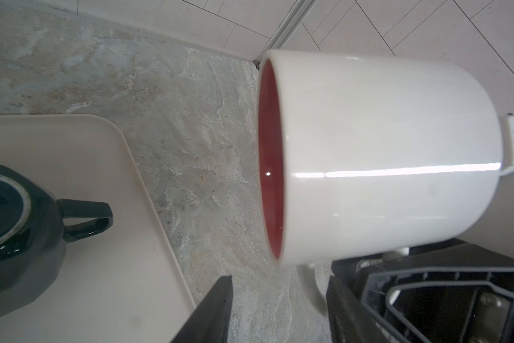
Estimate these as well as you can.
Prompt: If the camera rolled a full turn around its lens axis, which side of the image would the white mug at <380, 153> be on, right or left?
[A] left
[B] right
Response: B

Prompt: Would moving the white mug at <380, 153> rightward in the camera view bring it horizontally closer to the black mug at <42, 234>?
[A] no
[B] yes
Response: A

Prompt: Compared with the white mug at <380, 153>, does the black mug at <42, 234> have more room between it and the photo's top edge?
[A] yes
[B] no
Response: A

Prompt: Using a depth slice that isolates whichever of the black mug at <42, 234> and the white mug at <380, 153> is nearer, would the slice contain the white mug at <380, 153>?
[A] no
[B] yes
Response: B

